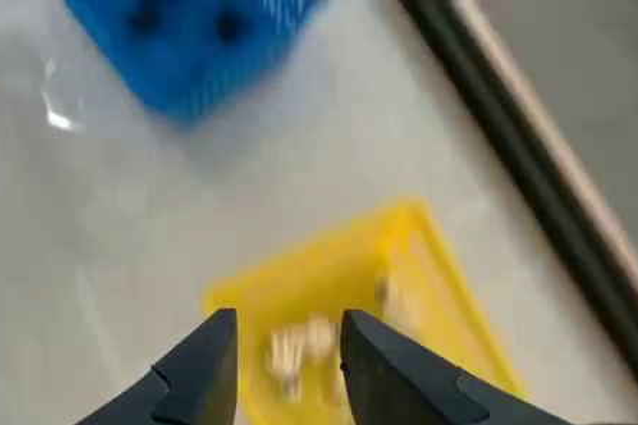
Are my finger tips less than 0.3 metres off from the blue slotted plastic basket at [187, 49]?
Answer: Yep.
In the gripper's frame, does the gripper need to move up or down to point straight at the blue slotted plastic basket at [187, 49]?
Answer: Up.
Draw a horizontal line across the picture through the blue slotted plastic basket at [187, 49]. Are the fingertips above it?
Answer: Nope.
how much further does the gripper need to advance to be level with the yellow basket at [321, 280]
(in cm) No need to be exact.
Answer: Roughly 15 centimetres.
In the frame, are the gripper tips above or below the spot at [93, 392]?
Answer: Above.
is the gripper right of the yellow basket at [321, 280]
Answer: Nope.
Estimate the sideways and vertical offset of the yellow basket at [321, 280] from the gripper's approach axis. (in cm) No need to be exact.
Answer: Right by 2 centimetres, then down by 5 centimetres.
